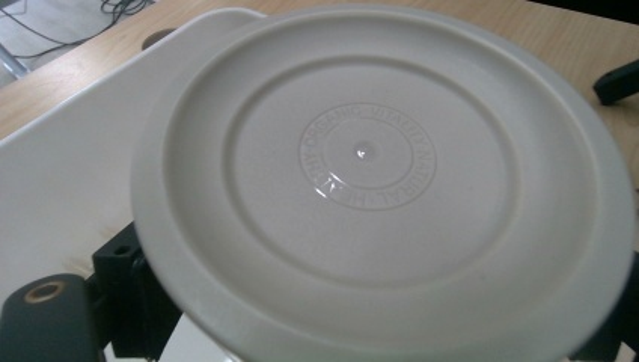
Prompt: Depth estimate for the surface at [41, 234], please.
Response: 17.1 centimetres

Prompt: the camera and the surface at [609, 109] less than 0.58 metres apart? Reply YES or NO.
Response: YES

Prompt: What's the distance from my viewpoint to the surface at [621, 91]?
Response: 23.6 centimetres

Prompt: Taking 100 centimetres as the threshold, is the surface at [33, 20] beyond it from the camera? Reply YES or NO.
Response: YES

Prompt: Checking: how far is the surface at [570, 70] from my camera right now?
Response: 27.3 centimetres

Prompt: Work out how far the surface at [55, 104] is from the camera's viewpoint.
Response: 30.6 centimetres

